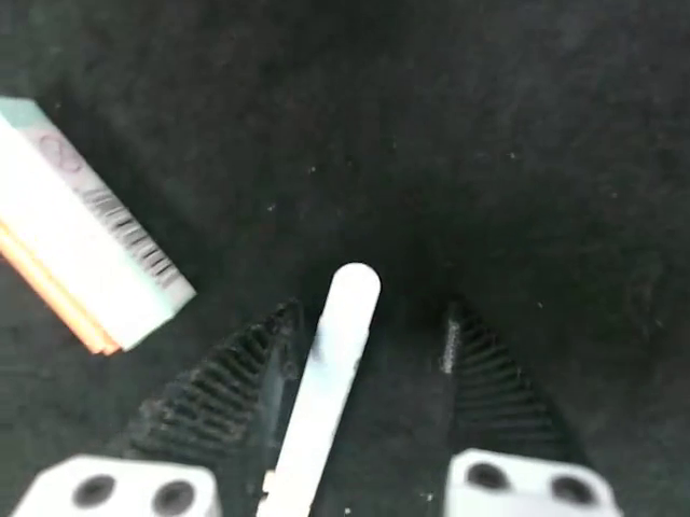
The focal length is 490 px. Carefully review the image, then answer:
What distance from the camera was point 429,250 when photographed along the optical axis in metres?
0.123

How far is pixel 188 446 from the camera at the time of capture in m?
0.087

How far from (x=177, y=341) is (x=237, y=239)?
0.122 ft

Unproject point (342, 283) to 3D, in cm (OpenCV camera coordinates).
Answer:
(0.1, 0.8, 12.8)

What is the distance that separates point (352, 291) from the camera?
12.8 cm

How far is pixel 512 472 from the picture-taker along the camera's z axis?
77 mm

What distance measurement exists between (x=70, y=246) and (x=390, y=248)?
8.0 cm

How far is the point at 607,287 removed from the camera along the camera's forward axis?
121 millimetres

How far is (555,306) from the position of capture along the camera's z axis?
0.407 feet

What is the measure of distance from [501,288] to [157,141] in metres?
0.095

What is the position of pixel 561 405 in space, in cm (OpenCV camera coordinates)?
(6.0, 4.1, 13.3)

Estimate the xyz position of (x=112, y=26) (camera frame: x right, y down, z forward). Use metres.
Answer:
(-0.055, -0.055, 0.120)

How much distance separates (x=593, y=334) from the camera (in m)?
0.126

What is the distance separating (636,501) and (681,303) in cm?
6.1

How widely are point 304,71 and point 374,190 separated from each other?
3.3 cm

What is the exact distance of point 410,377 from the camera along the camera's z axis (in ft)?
0.448

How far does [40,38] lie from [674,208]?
16.0cm

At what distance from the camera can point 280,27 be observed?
0.379 feet
